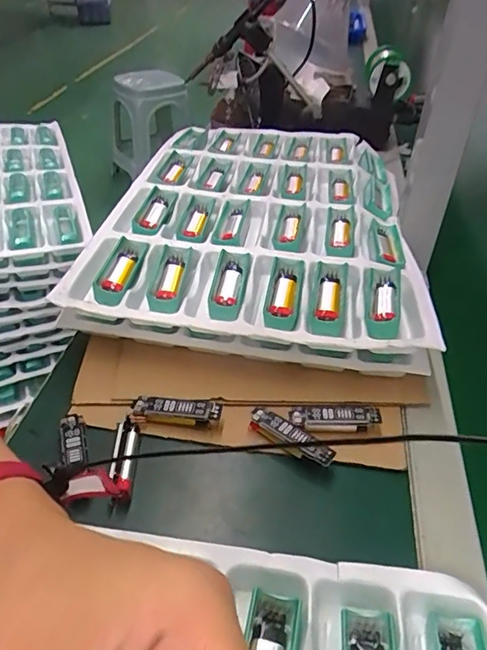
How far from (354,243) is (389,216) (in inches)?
3.89

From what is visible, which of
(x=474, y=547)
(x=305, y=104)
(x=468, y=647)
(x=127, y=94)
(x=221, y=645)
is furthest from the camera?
(x=127, y=94)

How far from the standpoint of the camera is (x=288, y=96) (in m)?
0.811

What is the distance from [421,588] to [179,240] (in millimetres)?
351

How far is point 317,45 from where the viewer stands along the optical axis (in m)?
0.816

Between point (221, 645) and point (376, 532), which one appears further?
point (376, 532)

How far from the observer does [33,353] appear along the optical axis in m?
0.759

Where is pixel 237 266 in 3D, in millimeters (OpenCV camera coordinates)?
(-6, -54, 475)

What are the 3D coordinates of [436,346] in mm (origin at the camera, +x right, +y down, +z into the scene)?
(146, 16, 387)

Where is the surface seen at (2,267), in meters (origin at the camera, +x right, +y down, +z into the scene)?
(-0.307, -0.073, 0.652)

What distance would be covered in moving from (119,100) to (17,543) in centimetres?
215.1

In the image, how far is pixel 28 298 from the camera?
2.267ft

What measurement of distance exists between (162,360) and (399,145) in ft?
2.072

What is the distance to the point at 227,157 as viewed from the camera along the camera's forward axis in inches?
25.60

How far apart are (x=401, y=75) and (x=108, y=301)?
59.4 cm

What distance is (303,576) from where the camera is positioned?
296mm

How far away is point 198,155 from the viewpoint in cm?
64.7

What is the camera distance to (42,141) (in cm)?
89.2

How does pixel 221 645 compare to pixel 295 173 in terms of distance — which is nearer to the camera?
pixel 221 645

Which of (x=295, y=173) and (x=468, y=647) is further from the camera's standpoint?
(x=295, y=173)

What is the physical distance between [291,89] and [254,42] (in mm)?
90

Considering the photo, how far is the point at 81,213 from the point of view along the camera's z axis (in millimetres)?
717

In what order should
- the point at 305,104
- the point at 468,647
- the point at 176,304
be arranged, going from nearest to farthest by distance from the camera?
the point at 468,647, the point at 176,304, the point at 305,104
